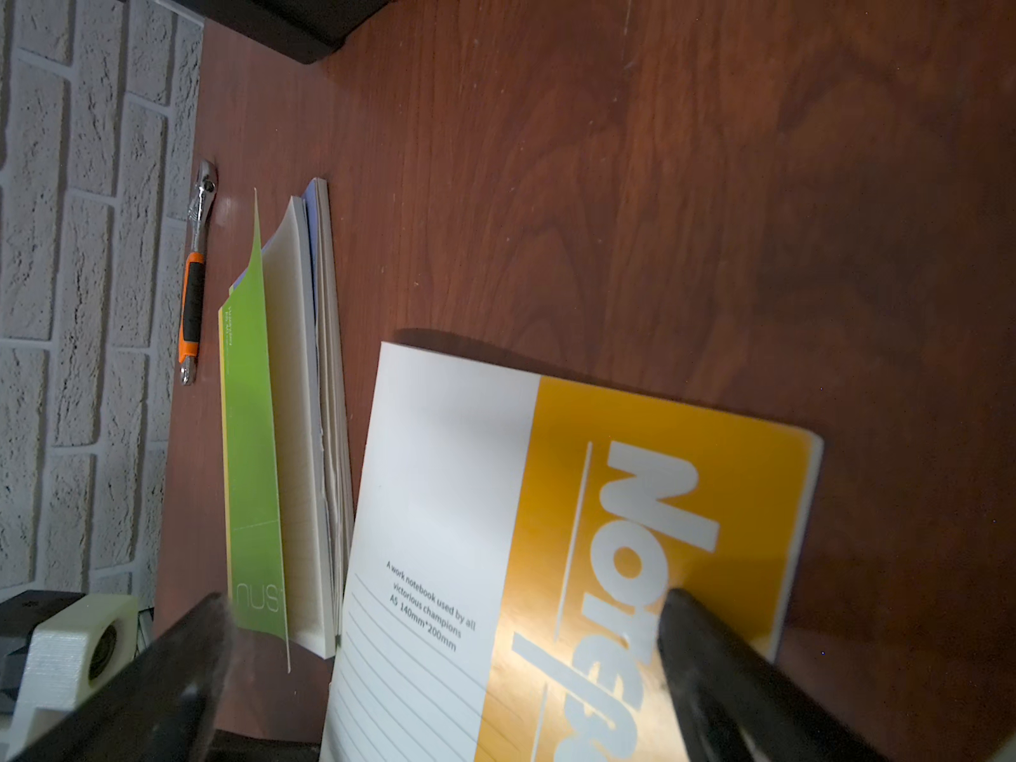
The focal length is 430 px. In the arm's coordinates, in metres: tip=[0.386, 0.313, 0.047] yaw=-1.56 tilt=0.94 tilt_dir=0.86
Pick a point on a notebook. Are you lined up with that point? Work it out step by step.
Notebook: at (552, 498)
Spot straight below the gripper: (545, 577)
Gap right in the image ≈ 0.003 m
Gap up in the image ≈ 0.020 m
Image right, in the arm's axes = (cos(yaw), sin(yaw)) = (cos(-1.56), sin(-1.56)) = (0.011, -1.000)
Image up, in the arm's axes = (-sin(yaw), cos(yaw)) = (1.000, 0.011)
Move = gap right × image right + gap up × image up = 0.003 × (0.011, -1.000) + 0.020 × (1.000, 0.011) = (0.020, -0.003) m
Goal = tip + move = (0.386, 0.313) + (0.020, -0.003) = (0.406, 0.310) m
Distance to move = √(0.020² + (-0.003)²) = 0.02022 m
Lined up (within 0.02 m)? 0.02022 ≥ 0.02, so no
